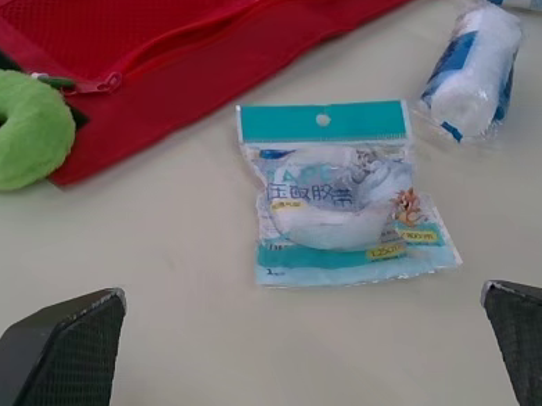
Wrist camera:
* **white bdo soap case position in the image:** no white bdo soap case in this image
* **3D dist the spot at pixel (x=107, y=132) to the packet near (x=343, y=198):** 4.2 inches
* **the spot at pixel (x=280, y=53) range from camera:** 11.8 inches
